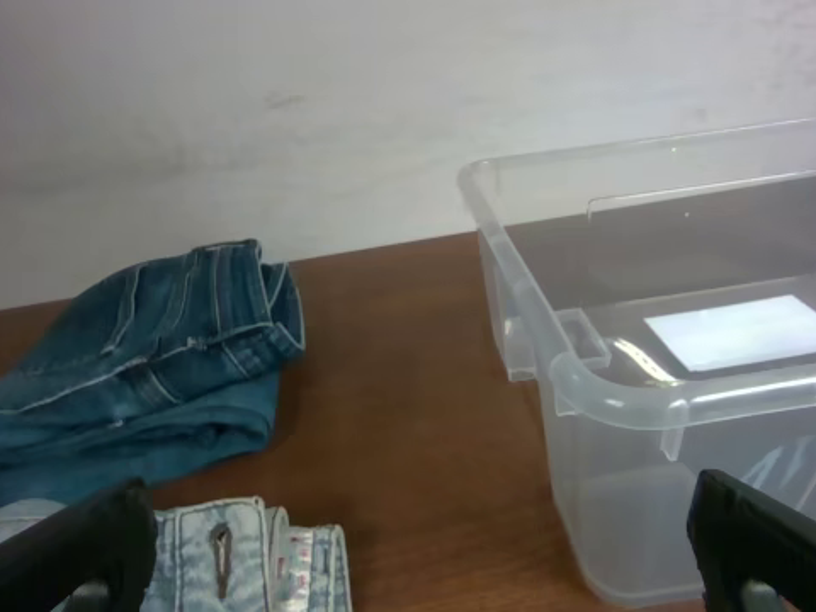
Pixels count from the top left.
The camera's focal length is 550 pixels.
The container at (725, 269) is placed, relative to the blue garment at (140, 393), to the right in this shot.
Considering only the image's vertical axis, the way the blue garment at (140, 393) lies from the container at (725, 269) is down.
